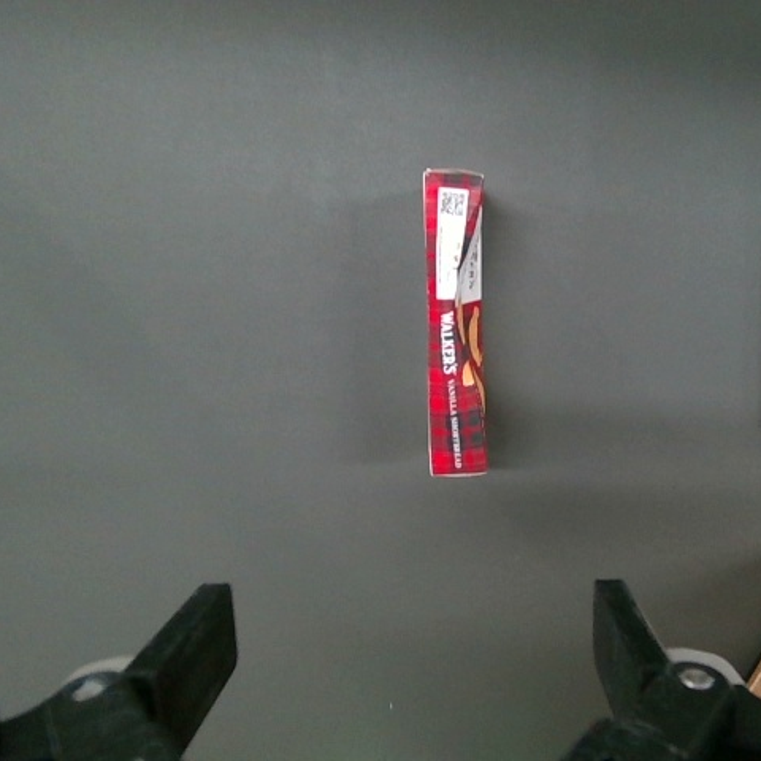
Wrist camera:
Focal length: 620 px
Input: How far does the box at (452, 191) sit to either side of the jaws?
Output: 0.5 inches right
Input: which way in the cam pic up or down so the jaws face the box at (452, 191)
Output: up
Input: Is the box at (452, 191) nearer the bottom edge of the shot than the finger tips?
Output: no
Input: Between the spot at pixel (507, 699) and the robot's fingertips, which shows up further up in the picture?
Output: the robot's fingertips
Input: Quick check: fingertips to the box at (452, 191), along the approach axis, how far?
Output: approx. 10.1 inches
